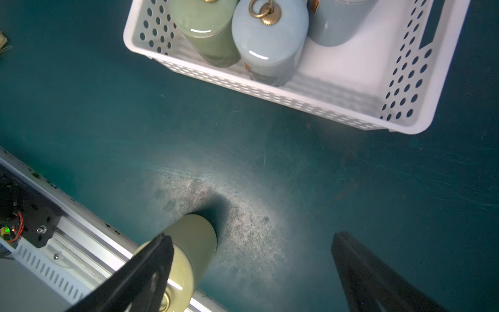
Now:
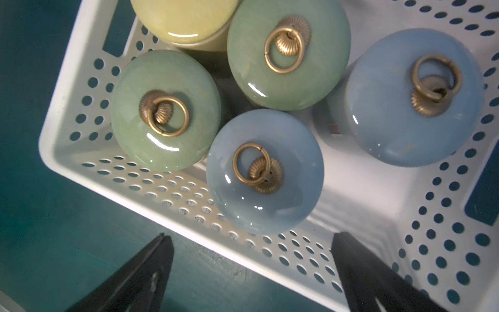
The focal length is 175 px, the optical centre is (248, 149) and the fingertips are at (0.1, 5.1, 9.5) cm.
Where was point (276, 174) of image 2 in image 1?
[276, 9]
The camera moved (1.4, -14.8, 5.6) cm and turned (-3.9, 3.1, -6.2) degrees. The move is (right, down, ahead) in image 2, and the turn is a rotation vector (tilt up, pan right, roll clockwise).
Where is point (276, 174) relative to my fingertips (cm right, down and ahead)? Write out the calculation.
In image 1: (276, 9)
Lens distortion: small, but non-square pixels can throw off triangulation
Depth by eye ≈ 10.7 cm
Right of the camera = (x - centre x) × depth / focal length = (276 - 248) × 10.7 / 175 = 1.7 cm
Down from the camera = (y - centre y) × depth / focal length = (174 - 149) × 10.7 / 175 = 1.5 cm
From the fingertips = (right, down, depth) - fingertips = (1.7, 1.5, 10.7) - (0.1, 5.1, 9.5) = (1.6, -3.6, 1.2) cm
Is that point where the fingertips would close? no
